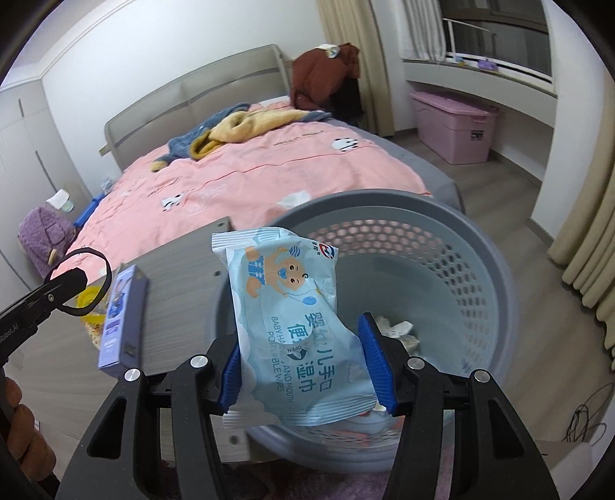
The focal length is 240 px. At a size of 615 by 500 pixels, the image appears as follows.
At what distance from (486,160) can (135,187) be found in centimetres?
240.4

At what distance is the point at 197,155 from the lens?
2.997ft

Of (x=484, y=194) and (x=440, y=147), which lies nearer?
(x=484, y=194)

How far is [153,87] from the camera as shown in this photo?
4.674 ft

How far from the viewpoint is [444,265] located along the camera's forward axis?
231mm

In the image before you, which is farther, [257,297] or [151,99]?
[151,99]

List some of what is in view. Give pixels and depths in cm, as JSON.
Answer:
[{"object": "bin", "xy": [480, 277], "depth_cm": 17.2}, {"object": "wipes pack", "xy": [295, 330], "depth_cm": 9.4}, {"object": "crumpled paper", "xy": [399, 330], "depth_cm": 34.2}]

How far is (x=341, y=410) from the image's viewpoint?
0.309 ft

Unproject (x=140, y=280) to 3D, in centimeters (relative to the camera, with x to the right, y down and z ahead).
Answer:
(-22.7, 3.1, 26.0)

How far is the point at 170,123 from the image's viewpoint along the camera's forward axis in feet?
5.40

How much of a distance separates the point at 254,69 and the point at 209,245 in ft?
7.06

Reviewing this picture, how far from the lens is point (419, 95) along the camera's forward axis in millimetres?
1410

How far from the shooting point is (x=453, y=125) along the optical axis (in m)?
1.17

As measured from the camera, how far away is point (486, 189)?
1.15 meters

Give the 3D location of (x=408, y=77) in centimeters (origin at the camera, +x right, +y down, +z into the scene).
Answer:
(86.6, -155.8, 146.1)

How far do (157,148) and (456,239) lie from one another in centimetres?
230.7

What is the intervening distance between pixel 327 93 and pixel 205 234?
4.432ft

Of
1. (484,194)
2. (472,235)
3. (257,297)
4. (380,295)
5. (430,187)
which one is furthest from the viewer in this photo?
(484,194)
